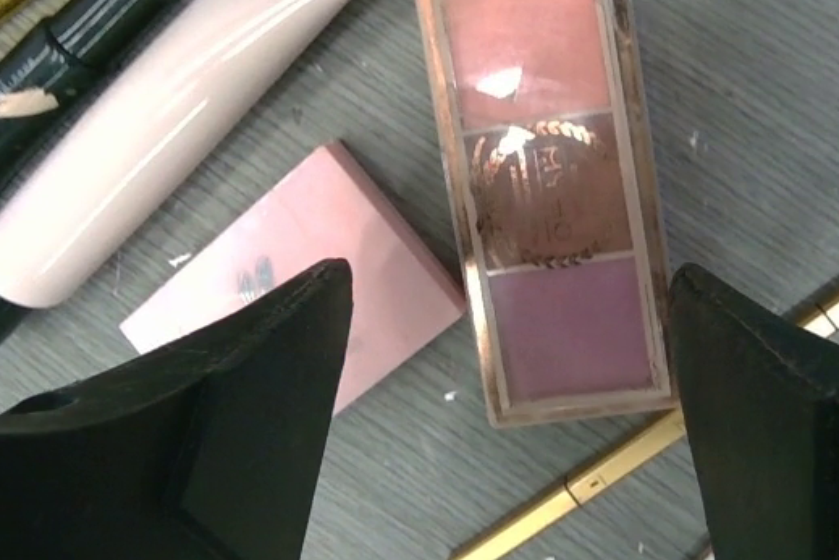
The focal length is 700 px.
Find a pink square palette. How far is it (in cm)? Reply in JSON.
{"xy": [534, 63], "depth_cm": 15.7}
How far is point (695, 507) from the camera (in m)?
0.17
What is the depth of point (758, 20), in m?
0.15
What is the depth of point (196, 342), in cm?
9.9
